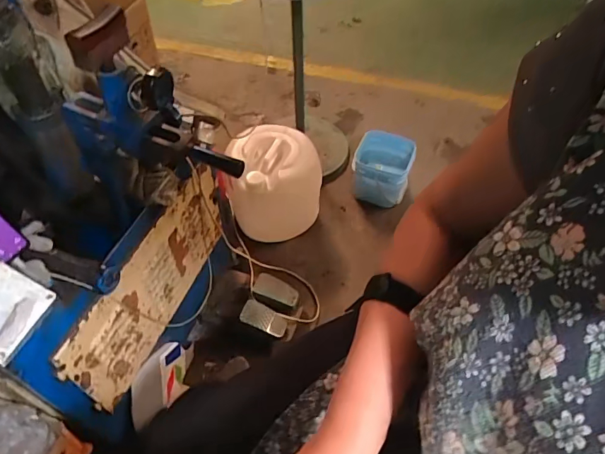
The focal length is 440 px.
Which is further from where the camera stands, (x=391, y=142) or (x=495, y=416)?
(x=391, y=142)

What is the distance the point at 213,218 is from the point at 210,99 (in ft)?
4.65

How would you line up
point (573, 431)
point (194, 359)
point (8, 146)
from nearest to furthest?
point (573, 431) < point (8, 146) < point (194, 359)

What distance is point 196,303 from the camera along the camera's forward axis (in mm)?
1217

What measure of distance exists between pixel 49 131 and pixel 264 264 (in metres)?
0.89

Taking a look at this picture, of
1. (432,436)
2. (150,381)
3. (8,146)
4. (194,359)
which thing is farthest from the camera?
(194,359)

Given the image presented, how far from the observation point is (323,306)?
1421mm

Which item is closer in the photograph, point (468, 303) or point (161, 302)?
point (468, 303)

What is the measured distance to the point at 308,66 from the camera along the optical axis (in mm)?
2355

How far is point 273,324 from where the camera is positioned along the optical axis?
4.330 feet

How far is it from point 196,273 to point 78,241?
1.228 feet

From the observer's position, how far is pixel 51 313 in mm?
726

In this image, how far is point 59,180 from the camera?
31.29 inches

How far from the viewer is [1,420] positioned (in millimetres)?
848

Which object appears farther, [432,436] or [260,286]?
[260,286]

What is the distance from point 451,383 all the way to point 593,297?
98 millimetres

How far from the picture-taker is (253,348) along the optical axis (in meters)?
1.35

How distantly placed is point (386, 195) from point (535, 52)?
1.40m

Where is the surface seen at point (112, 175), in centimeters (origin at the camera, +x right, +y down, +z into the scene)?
(-37.4, -10.1, 86.2)

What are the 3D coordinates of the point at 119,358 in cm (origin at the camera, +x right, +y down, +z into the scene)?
(-39.2, 28.1, 93.9)

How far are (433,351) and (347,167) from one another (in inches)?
64.33

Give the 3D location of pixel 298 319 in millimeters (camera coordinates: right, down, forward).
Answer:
(-12, 289, 1361)

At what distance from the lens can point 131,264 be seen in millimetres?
897
